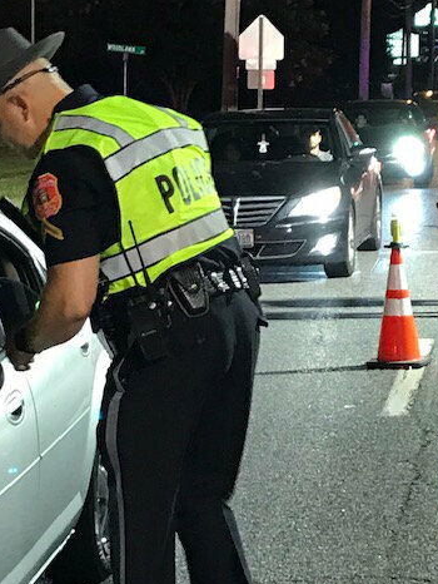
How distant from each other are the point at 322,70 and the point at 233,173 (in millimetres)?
51988

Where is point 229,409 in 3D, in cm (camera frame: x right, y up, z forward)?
(3, -31, 415)

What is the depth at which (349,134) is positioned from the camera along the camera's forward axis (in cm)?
1645

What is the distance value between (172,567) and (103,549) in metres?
1.29

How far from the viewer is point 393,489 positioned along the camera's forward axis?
684 cm

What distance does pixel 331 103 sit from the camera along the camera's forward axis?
33.4m

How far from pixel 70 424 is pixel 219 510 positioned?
83 centimetres

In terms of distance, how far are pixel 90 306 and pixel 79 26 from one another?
61256mm

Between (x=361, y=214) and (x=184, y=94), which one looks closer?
(x=361, y=214)

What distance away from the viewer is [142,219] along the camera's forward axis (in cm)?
390

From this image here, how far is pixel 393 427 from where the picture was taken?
8.12 m

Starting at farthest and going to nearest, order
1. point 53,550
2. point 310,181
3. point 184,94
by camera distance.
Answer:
point 184,94 > point 310,181 > point 53,550

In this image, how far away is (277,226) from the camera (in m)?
14.0

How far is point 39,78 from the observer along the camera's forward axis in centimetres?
398

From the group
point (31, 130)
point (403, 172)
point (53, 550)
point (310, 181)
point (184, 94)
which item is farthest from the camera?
point (184, 94)

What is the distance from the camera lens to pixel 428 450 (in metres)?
7.57

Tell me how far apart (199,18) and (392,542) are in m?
56.5

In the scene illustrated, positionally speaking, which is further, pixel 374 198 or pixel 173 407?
pixel 374 198

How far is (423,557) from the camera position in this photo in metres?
5.82

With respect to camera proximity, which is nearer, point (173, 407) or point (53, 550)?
point (173, 407)

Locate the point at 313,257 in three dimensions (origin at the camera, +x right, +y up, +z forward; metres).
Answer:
(0.86, 0.31, 14.07)

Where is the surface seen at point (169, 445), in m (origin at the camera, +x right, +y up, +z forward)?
(-0.13, -0.40, 4.04)

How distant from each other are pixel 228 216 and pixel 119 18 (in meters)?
49.6
